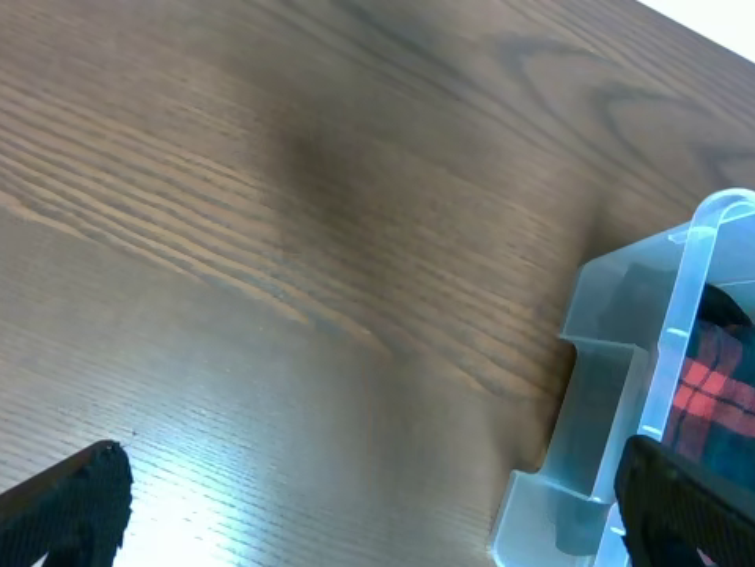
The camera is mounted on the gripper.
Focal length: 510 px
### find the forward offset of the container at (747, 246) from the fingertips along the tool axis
Still 211 millimetres.

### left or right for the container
The answer is right.

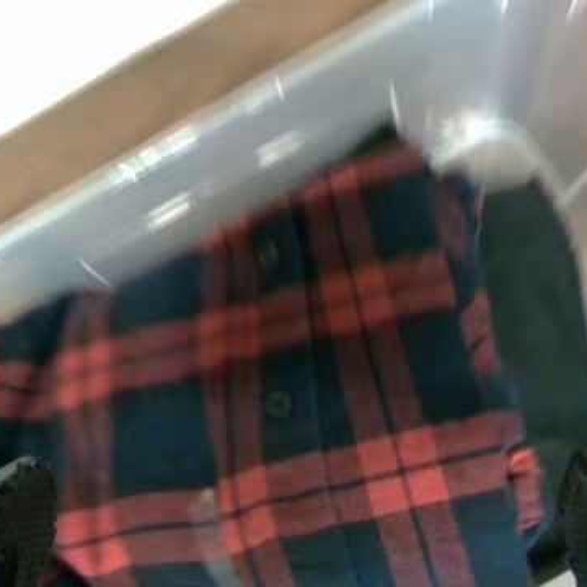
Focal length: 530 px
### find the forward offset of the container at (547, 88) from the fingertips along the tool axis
Still 240 millimetres.

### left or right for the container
The answer is right.

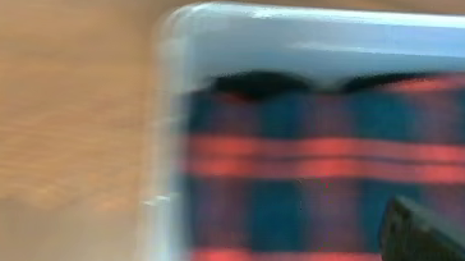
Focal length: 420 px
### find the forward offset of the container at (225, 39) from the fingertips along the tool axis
Still 235 millimetres.

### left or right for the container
The answer is right.

